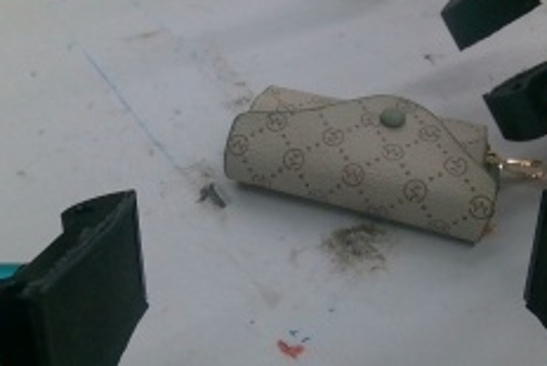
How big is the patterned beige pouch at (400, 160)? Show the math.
True size ≈ 10.6 cm
Edges: (236, 118), (498, 185)
Size in the image = √((498 − 236)² + (185 − 118)²) = 270 px
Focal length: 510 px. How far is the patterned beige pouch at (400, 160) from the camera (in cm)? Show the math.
Depth = focal length × true size / size in the image = 510 × 10.6 / 270 = 20.0 cm
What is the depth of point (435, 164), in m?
0.196
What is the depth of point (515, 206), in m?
0.221
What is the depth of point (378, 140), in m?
0.204
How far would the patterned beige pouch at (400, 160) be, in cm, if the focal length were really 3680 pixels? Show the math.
Depth = focal length × true size / size in the image = 3680 × 10.6 / 270 = 144.5 cm
